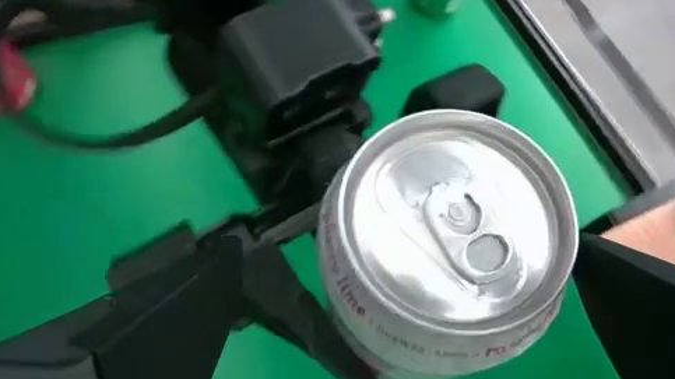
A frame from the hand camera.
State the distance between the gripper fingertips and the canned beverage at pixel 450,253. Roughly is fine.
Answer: 9 millimeters
